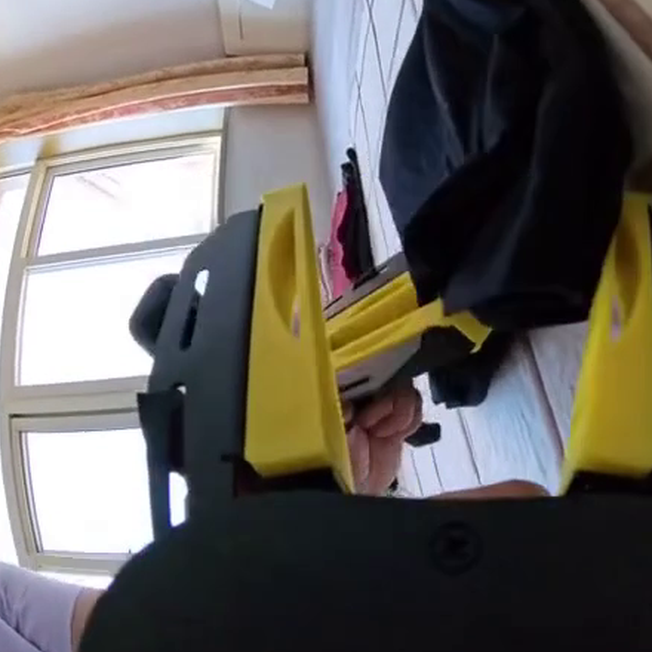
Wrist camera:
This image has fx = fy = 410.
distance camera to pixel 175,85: 208.6cm.
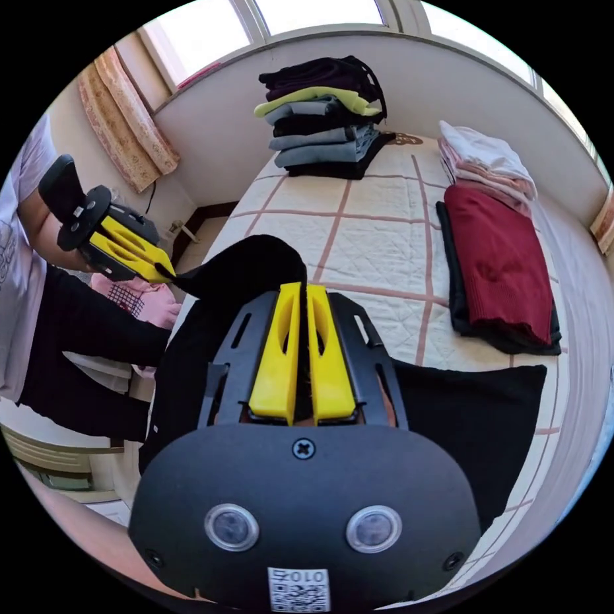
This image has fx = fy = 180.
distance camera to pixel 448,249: 30.1cm.
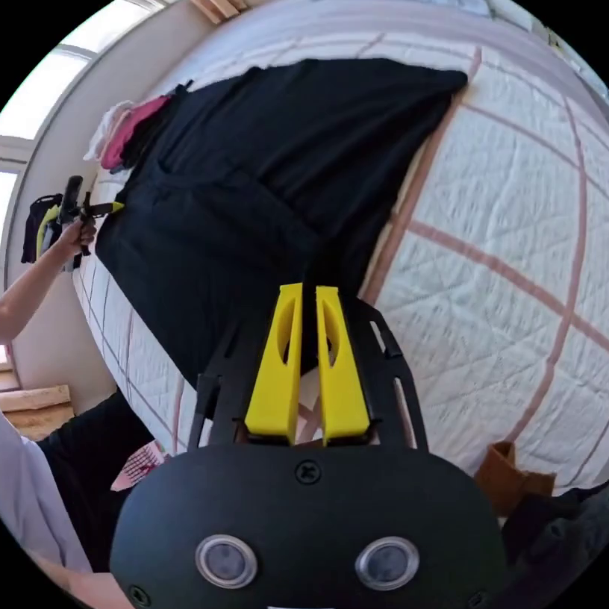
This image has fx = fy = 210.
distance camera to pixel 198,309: 25.6cm.
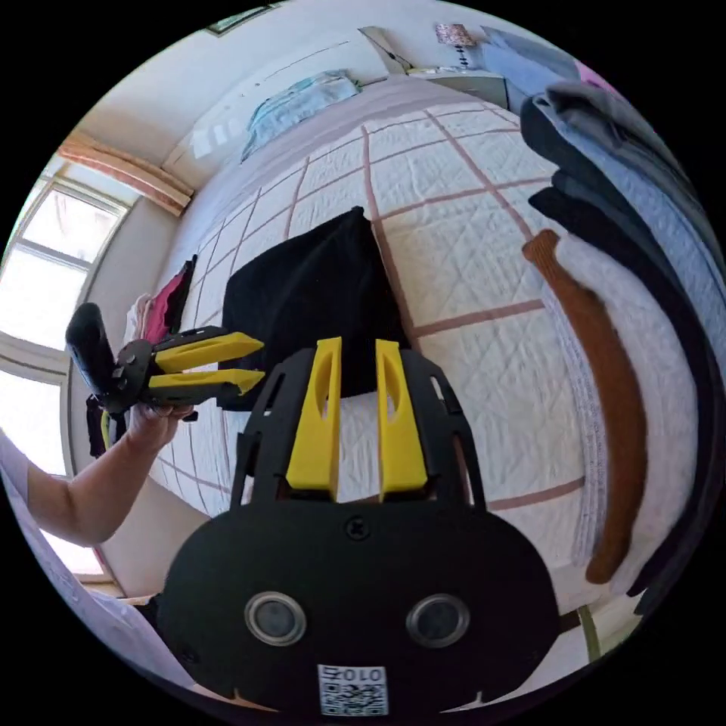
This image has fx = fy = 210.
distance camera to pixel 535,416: 17.8cm.
